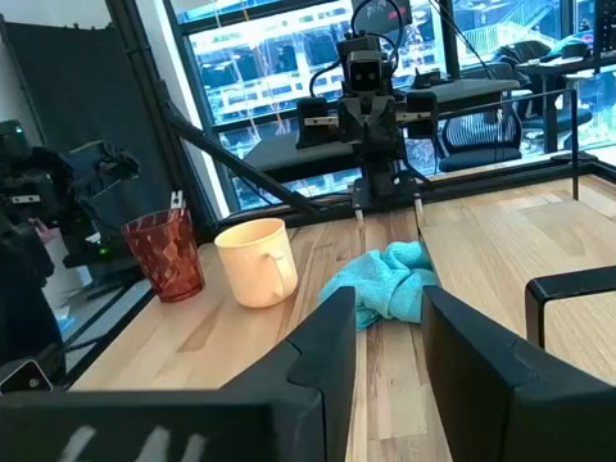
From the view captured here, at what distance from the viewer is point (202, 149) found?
30.18 inches

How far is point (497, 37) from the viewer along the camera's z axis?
3.231 m

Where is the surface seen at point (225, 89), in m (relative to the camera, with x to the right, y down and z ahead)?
(-0.724, -1.262, 3.775)

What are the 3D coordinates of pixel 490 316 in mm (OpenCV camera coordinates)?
(147, 69, 318)

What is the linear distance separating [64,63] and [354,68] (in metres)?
3.127

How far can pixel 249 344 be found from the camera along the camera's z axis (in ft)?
1.473

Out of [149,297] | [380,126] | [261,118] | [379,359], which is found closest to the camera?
[379,359]

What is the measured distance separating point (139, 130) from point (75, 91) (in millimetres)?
479

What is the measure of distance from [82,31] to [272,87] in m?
1.414

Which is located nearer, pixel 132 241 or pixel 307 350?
pixel 307 350

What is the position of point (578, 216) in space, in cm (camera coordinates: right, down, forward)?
(31.4, -1.7, 44.8)

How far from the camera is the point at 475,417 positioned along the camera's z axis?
6.7 centimetres

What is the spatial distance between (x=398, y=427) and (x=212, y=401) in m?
0.298

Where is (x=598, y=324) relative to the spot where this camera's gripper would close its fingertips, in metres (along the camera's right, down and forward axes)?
(0.187, 0.049, 0.169)

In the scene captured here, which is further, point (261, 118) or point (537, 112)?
point (261, 118)

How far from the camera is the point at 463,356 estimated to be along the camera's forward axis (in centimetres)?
7.1

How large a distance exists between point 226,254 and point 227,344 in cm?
10.1

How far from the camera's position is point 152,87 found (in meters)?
0.722

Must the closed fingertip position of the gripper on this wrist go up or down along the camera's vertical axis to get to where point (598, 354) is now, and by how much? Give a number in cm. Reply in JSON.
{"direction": "down", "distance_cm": 6.3}

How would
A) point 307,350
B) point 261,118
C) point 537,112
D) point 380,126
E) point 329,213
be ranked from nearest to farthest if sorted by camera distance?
point 307,350 < point 380,126 < point 329,213 < point 537,112 < point 261,118

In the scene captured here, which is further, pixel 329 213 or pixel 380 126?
pixel 329 213

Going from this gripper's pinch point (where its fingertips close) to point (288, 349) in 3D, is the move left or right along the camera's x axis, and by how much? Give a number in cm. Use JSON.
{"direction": "left", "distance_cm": 2.6}

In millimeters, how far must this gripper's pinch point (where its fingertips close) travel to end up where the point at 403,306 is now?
308

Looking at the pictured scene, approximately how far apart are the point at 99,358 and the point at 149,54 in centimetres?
49.1

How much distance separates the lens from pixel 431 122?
56.6cm

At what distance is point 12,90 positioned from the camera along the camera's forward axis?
9.815ft

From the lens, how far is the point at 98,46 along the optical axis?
305.8 cm
